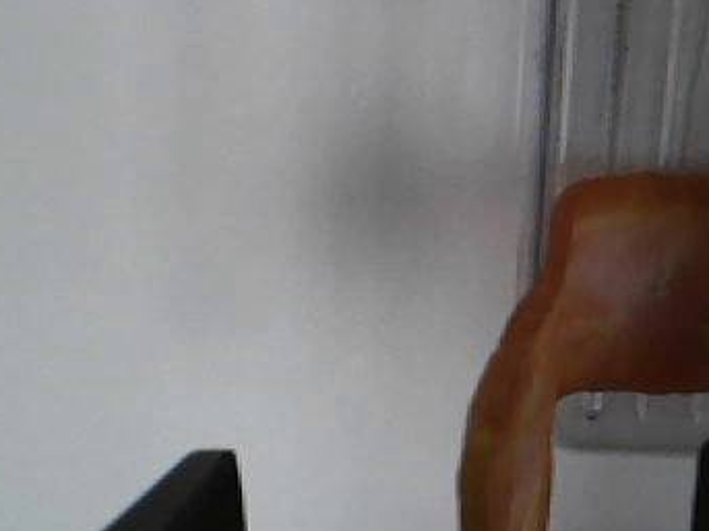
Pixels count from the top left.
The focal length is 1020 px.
Estimate depth: the spot at (298, 408). Give it in m. Number only. 0.209
What is the depth value of the spot at (499, 315) in m? Number only. 0.199
Find the real distance, not the image one, between the spot at (482, 180) and the bacon at (672, 284). Give it in m. Number only. 0.041
is the spot at (482, 180) further away than 0.09m from cam yes
Estimate depth: the bacon at (672, 284). Give it in m. Number only. 0.187
How far does the spot at (482, 46) sit from the spot at (414, 302) in m? Number only. 0.051
depth of the spot at (414, 302)
Give it in m. Number only. 0.201
The spot at (267, 79) from the spot at (298, 408), distance in m? Number only. 0.066
